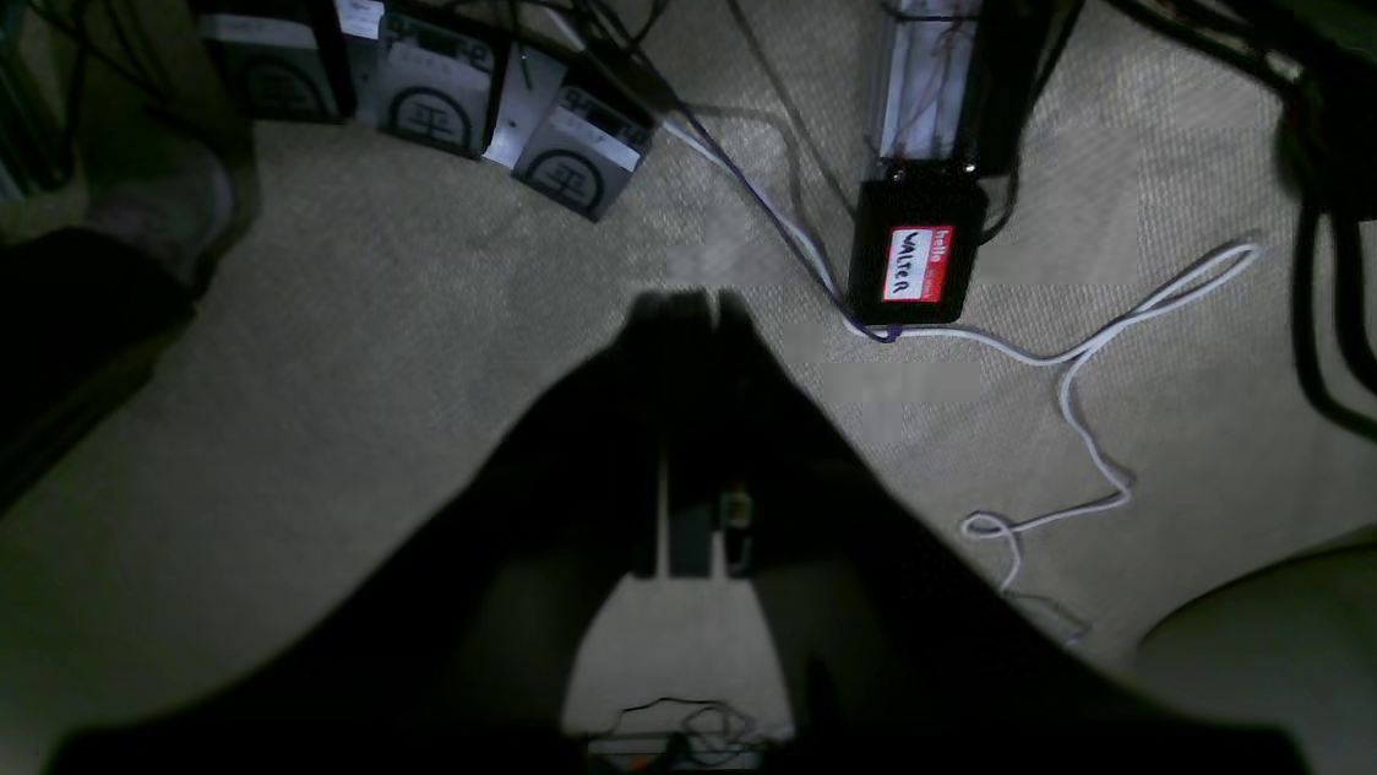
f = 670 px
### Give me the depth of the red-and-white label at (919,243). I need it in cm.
57.9 cm.

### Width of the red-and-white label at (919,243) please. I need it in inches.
2.1 in.

